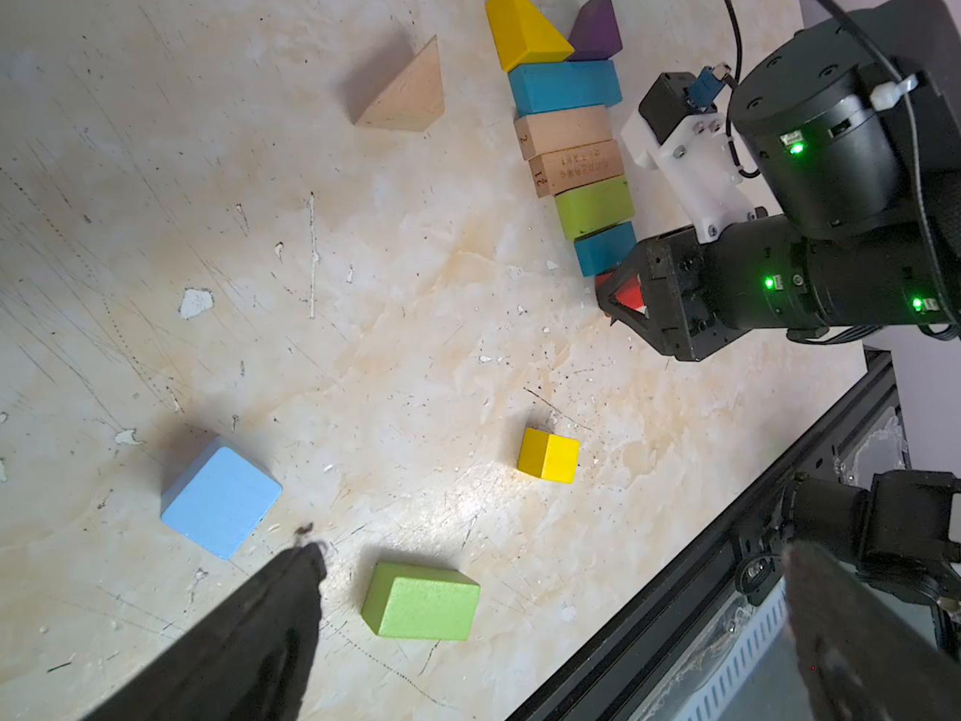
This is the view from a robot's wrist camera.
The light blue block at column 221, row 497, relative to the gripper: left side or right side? Relative to my fingers, the light blue block at column 221, row 497 is on my left.
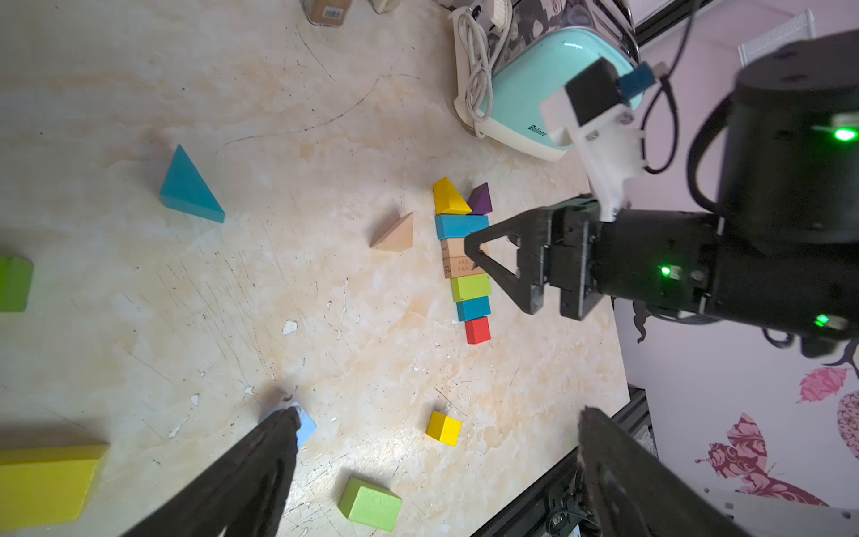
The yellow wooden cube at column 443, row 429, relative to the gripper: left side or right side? Relative to my fingers, the yellow wooden cube at column 443, row 429 is on my right.
